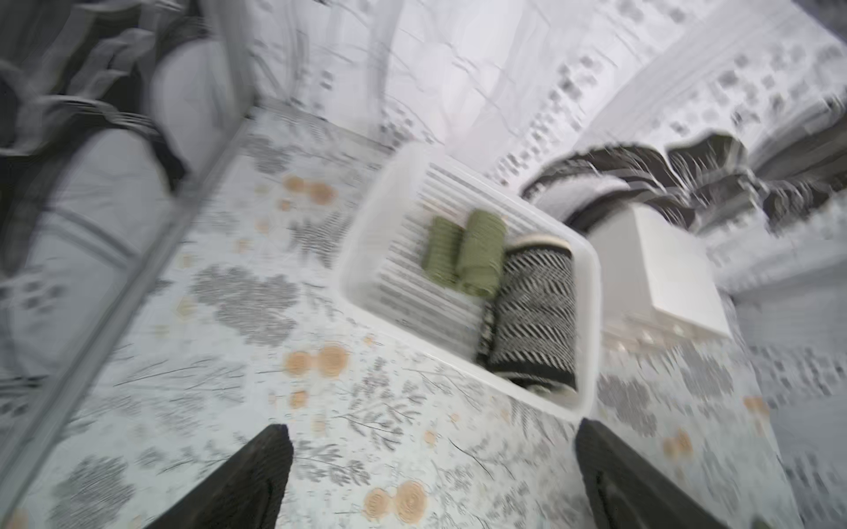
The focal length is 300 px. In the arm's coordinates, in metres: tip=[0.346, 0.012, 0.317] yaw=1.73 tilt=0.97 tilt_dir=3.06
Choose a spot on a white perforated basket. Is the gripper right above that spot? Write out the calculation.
White perforated basket: at (425, 186)
Going straight down, the gripper lands at: (341, 426)
Error right in the image: about 0.083 m
Error up in the image: about 0.319 m
Image right, in the arm's axes = (cos(yaw), sin(yaw)) = (cos(1.73), sin(1.73)) = (-0.159, 0.987)
Image up, in the arm's axes = (-sin(yaw), cos(yaw)) = (-0.987, -0.159)
Move = error right * image right + error up * image up = 0.083 * (-0.159, 0.987) + 0.319 * (-0.987, -0.159) = (-0.328, 0.031) m
New position = tip + move = (0.346, 0.012) + (-0.328, 0.031) = (0.018, 0.043) m
Length of the move = sqrt((-0.328)^2 + 0.031^2) = 0.329 m
Lined up (within 0.02 m)? 0.329 >= 0.02, so no
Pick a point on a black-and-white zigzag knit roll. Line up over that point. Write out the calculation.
Black-and-white zigzag knit roll: at (527, 338)
Going straight down, the gripper lands at: (341, 426)
Error right in the image: about 0.211 m
Error up in the image: about 0.095 m
Image right, in the arm's axes = (cos(yaw), sin(yaw)) = (cos(1.73), sin(1.73)) = (-0.159, 0.987)
Image up, in the arm's axes = (-sin(yaw), cos(yaw)) = (-0.987, -0.159)
Move = error right * image right + error up * image up = 0.211 * (-0.159, 0.987) + 0.095 * (-0.987, -0.159) = (-0.127, 0.193) m
New position = tip + move = (0.346, 0.012) + (-0.127, 0.193) = (0.219, 0.205) m
Length of the move = sqrt((-0.127)^2 + 0.193^2) = 0.231 m
Lined up to begin with (within 0.02 m)? 0.231 >= 0.02, so no
